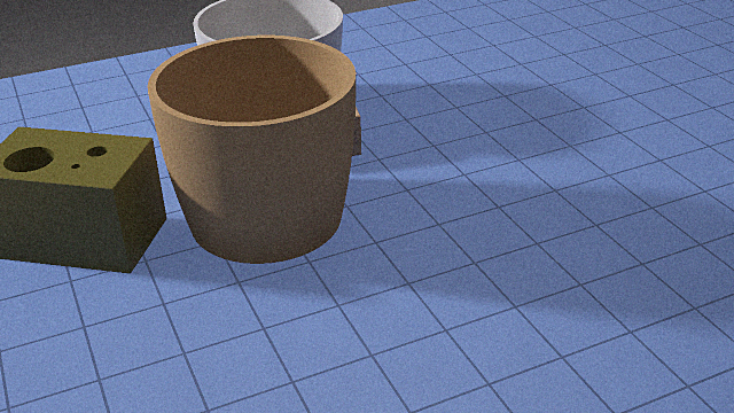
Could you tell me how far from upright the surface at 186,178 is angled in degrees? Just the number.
6
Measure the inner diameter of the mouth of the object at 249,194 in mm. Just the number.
122
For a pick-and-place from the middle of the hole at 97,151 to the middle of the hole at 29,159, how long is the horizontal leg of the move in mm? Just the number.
43
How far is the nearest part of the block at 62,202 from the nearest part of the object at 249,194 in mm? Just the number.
7
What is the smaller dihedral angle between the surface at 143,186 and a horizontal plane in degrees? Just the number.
90
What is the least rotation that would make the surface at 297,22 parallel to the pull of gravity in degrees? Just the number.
7
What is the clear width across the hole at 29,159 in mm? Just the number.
32
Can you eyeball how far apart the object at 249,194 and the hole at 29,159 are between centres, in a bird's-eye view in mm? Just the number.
148
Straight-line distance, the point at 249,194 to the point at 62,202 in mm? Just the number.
120
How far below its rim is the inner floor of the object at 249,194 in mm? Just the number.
102
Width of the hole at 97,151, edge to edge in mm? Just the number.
13
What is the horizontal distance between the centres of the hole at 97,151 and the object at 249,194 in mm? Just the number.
105
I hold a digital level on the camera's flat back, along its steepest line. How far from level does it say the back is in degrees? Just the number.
56
